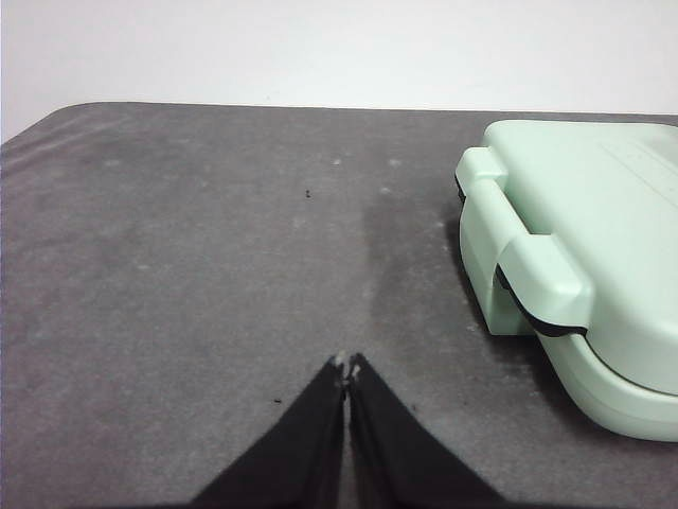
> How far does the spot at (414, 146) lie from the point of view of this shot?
roughly 22.3 in
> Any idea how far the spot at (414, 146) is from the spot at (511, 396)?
roughly 14.4 in
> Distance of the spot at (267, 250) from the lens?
roughly 14.7 in
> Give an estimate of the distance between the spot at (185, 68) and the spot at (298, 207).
roughly 13.8 in
